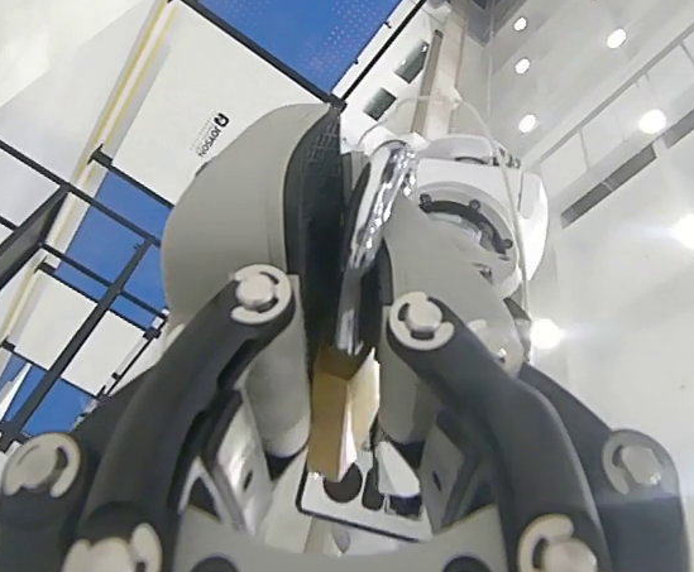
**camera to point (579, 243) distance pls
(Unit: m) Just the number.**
9.98

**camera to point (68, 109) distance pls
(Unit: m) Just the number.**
3.05

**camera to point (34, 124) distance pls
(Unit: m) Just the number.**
2.72

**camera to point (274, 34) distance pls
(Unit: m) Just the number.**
3.32

